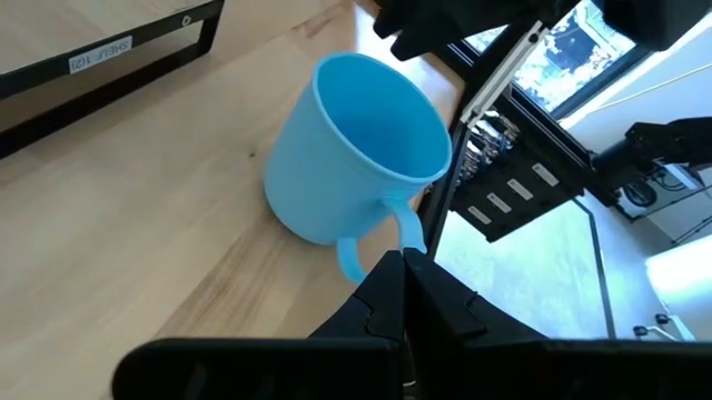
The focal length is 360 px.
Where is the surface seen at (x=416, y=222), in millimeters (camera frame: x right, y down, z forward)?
(28, 9, 176)

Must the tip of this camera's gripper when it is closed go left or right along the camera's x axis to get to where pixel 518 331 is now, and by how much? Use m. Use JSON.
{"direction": "right", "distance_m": 0.017}

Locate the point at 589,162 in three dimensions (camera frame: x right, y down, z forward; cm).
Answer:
(33.5, -6.0, 52.1)

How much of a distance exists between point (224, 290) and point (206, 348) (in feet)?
0.543

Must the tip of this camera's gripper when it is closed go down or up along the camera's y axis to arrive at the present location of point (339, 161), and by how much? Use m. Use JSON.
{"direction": "up", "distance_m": 0.038}

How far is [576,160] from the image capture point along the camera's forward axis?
510mm

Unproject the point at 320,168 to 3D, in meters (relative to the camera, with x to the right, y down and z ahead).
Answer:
(-0.019, -0.017, 0.174)

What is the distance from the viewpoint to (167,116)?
0.222m

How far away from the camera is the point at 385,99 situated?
8.65 inches

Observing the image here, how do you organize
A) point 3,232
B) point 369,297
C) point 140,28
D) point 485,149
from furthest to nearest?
point 485,149 → point 140,28 → point 3,232 → point 369,297

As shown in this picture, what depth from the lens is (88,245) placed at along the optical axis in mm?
165

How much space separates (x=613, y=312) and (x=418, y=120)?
2.173 m

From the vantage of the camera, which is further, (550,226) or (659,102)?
(659,102)

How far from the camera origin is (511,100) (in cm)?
49.2

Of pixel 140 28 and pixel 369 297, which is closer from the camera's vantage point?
pixel 369 297

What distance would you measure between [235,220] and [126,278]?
0.062 metres

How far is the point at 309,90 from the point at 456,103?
1.067ft

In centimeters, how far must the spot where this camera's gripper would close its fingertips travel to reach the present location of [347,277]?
11.7

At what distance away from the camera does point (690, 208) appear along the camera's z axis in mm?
2657

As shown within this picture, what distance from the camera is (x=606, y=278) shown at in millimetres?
2029

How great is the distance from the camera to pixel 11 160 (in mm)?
165

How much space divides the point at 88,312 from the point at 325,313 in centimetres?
11.4

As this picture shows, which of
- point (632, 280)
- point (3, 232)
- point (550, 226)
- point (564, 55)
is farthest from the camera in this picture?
point (564, 55)

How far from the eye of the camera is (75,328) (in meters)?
0.147

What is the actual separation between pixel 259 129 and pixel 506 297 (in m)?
1.426

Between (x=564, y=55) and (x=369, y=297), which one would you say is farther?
(x=564, y=55)

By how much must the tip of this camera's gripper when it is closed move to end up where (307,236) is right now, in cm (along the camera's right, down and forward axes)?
(-4.1, 0.0, 10.3)
